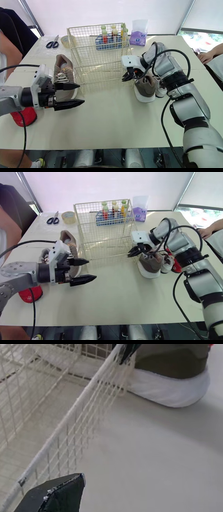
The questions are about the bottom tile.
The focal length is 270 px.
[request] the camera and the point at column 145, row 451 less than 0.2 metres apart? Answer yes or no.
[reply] no
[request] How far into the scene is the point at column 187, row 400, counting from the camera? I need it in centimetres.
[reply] About 34.1 centimetres from the camera.
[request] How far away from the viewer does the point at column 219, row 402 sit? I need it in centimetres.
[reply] Approximately 37.7 centimetres.
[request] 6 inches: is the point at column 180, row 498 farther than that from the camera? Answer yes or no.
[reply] yes
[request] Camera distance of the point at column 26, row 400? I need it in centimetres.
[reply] It's 33.4 centimetres away.
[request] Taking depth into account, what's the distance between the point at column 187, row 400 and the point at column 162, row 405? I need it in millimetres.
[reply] ~33 millimetres
